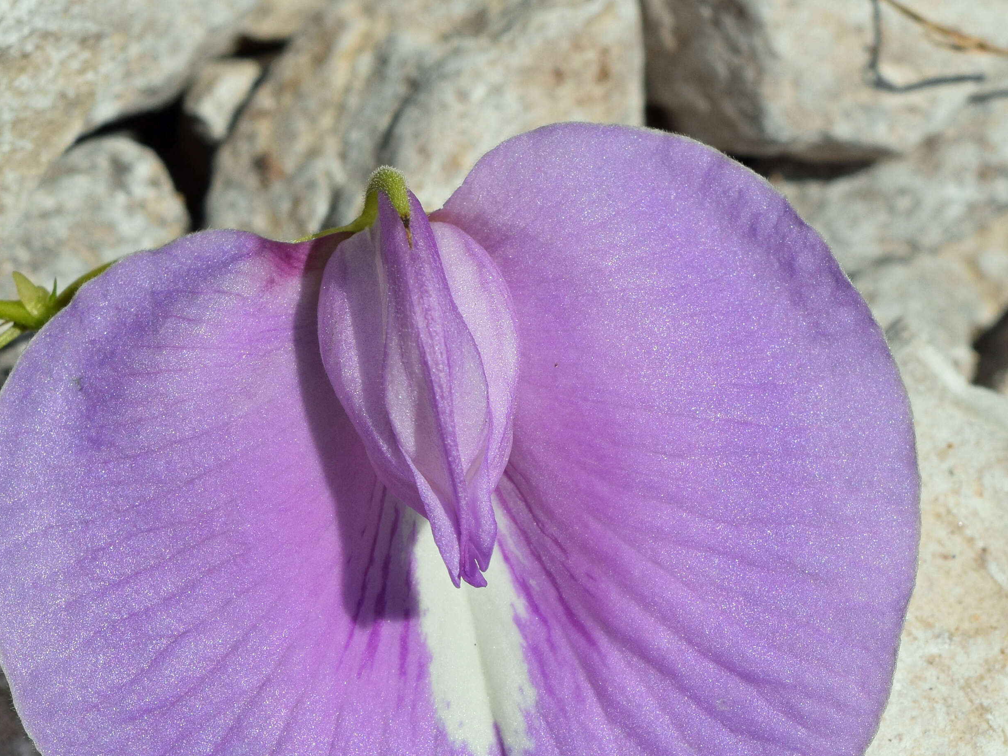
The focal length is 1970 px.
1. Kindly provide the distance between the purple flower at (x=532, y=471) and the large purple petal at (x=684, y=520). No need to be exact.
8 mm
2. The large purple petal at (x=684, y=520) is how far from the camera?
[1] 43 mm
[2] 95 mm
[2] 95 mm
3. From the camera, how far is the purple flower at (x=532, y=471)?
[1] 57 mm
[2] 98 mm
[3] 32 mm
[2] 98 mm
